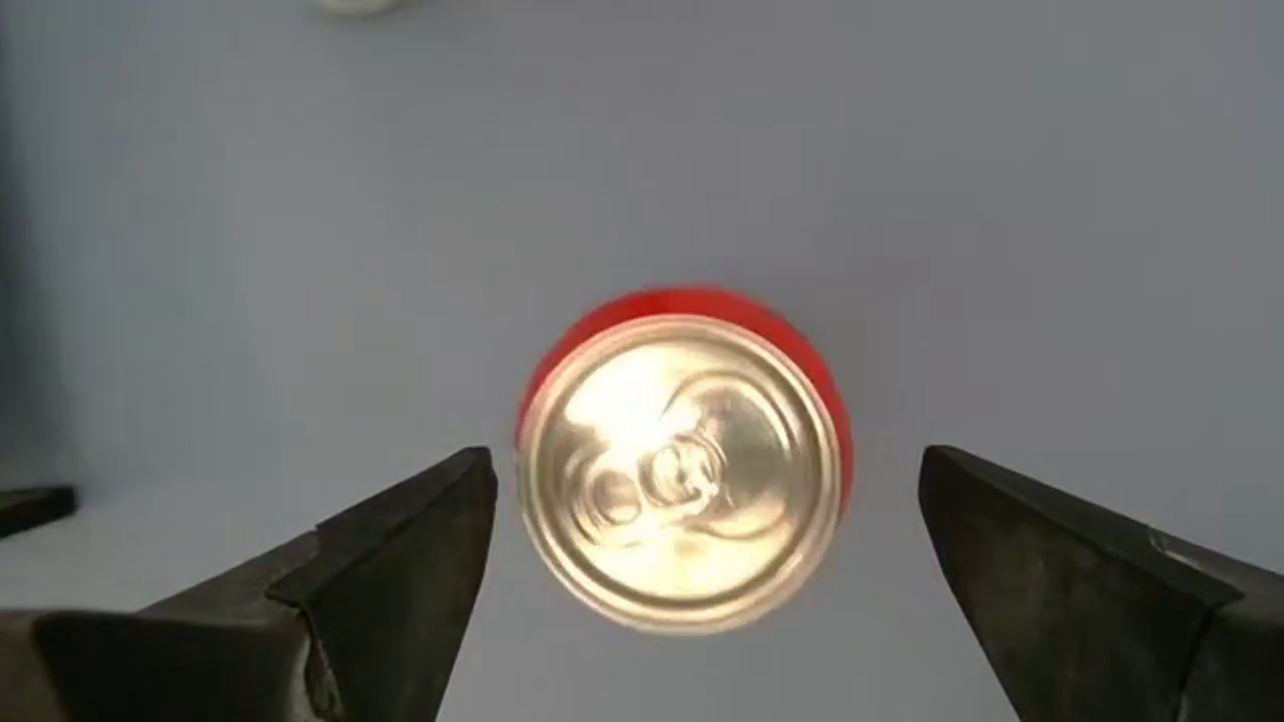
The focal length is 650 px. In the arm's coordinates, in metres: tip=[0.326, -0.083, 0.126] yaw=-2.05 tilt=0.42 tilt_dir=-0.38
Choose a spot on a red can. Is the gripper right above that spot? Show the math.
Red can: at (683, 460)
Spot straight below the gripper: (705, 476)
Error right in the image ~ -0.005 m
Error up in the image ~ 0.003 m
Image right, in the arm's axes = (cos(yaw), sin(yaw)) = (cos(-2.05), sin(-2.05)) = (-0.461, -0.887)
Image up, in the arm's axes = (-sin(yaw), cos(yaw)) = (0.887, -0.461)
Move = error right * image right + error up * image up = -0.005 * (-0.461, -0.887) + 0.003 * (0.887, -0.461) = (0.005, 0.003) m
New position = tip + move = (0.326, -0.083) + (0.005, 0.003) = (0.331, -0.080) m
Length of the move = sqrt(0.005**2 + 0.003**2) = 0.006 m
Lined up (within 0.02 m)? 0.006 < 0.02, so yes
